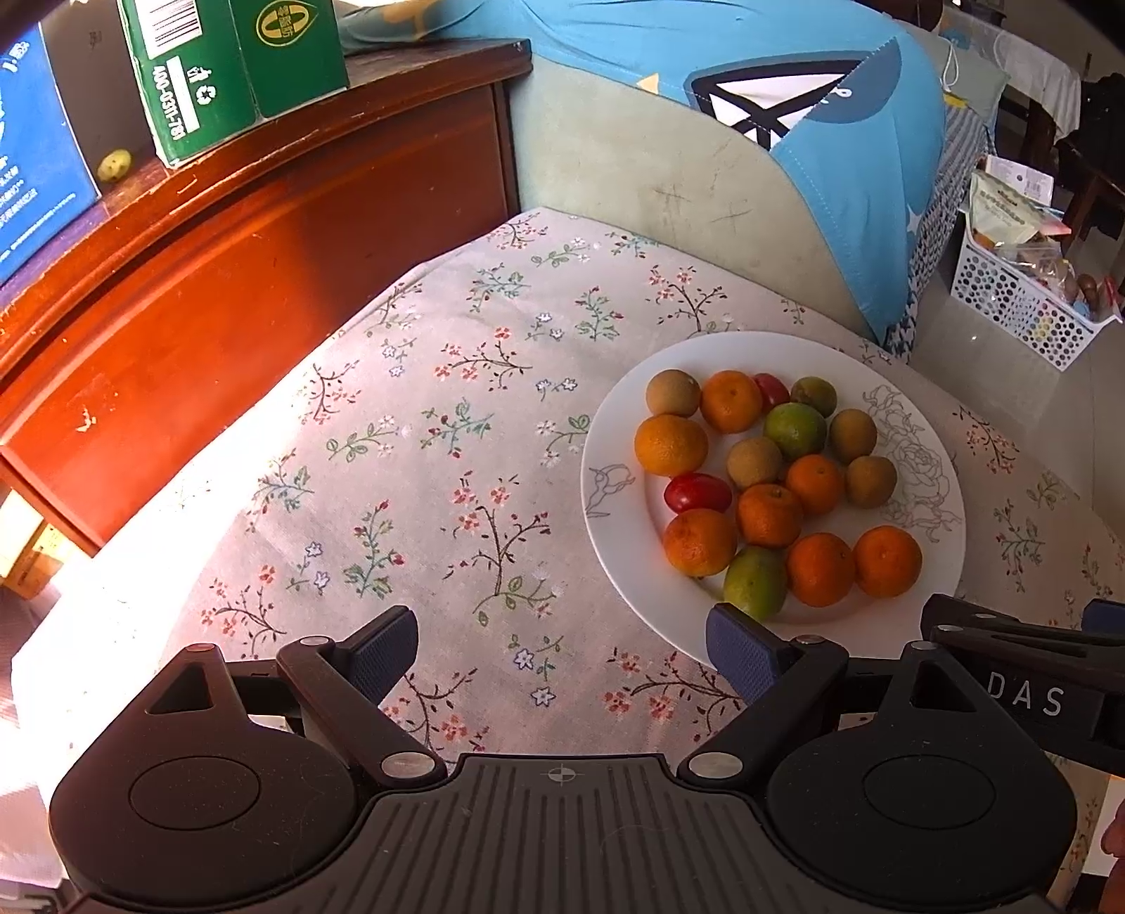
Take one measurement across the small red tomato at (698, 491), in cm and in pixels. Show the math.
Physical size ≈ 3.1 cm
Opposite edges: (663, 494), (731, 490)
Apparent size = sqrt((731 - 663)^2 + (494 - 490)^2) = 68 px
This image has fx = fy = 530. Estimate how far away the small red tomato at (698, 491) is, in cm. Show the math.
Depth = focal length * physical size / apparent size = 530 * 3.1 / 68 = 24.2 cm
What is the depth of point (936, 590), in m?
0.199
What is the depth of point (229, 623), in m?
0.227
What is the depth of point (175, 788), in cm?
4.5
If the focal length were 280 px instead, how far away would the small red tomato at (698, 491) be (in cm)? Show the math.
Depth = focal length * physical size / apparent size = 280 * 3.1 / 68 = 12.8 cm
